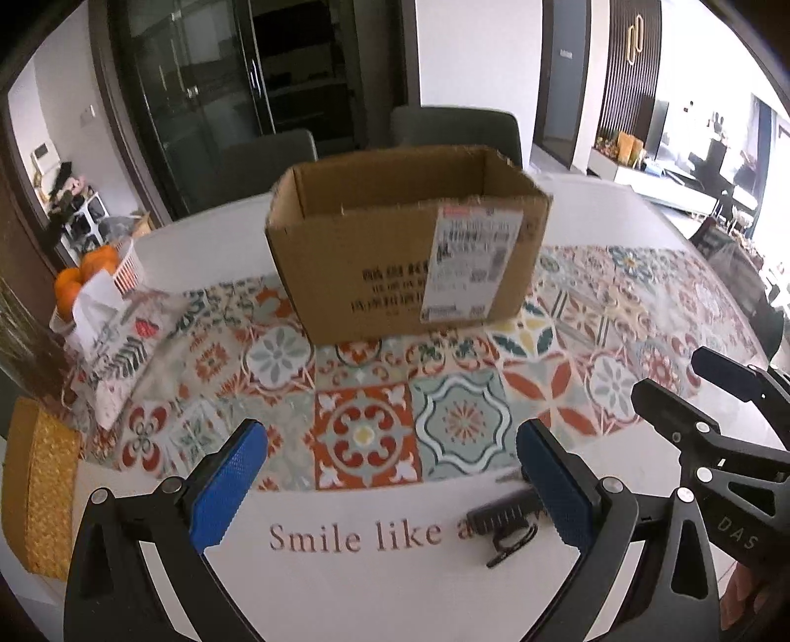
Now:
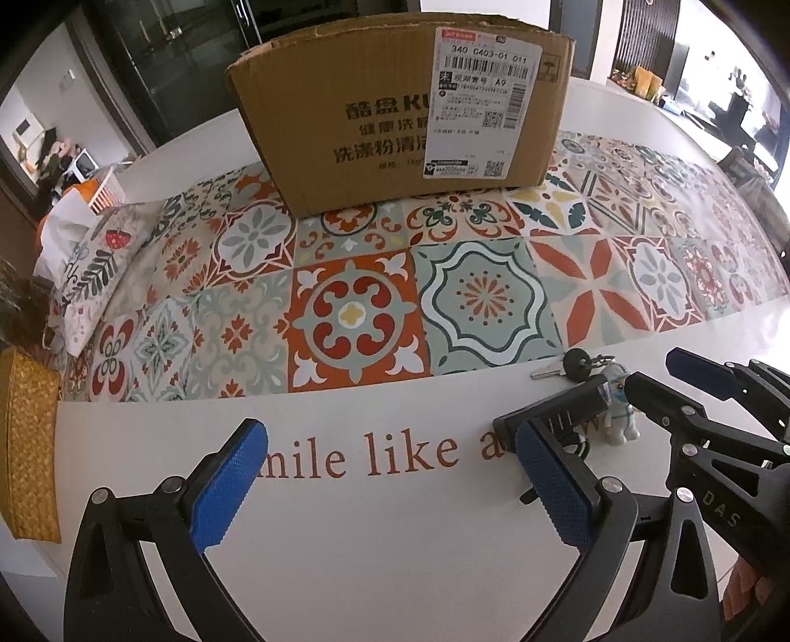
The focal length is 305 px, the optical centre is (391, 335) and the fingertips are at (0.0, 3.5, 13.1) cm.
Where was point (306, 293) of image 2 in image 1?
[327, 414]
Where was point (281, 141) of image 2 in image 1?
[310, 292]
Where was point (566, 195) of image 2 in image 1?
[538, 322]
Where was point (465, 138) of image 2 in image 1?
[455, 290]
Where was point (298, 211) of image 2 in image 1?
[317, 341]
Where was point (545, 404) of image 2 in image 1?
[505, 499]
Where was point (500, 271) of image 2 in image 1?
[476, 400]
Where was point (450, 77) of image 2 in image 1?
[446, 247]
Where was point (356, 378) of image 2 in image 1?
[367, 483]
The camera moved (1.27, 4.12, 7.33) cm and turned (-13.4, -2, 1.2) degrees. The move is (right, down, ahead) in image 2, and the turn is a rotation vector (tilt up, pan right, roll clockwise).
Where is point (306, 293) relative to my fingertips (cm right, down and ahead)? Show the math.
Same point in image 1: (327, 414)
Lens distortion: too large to triangulate
Depth ~ 22.0 cm
Right of the camera ~ -6.4 cm
Down from the camera ~ -3.2 cm
Offset = (right, down, depth) - fingertips = (-6.4, -3.2, 22.0) - (0.0, 3.5, 13.1) = (-6.4, -6.7, 8.9) cm
Between the fingers? no
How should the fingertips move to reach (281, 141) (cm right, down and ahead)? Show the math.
Same point in image 1: (310, 292)
Lens distortion: too large to triangulate
Depth ~ 17.3 cm
Right of the camera ~ -7.8 cm
Down from the camera ~ -13.7 cm
Offset = (right, down, depth) - fingertips = (-7.8, -13.7, 17.3) - (0.0, 3.5, 13.1) = (-7.8, -17.2, 4.2) cm
Between the fingers? no
